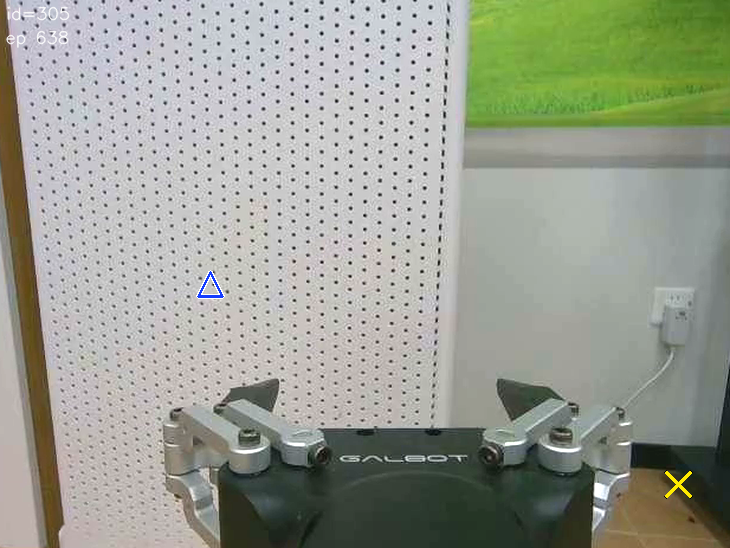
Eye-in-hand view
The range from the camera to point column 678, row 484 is 103 cm.
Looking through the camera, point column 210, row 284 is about 58 cm away.
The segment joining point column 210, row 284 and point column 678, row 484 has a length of 110 cm.
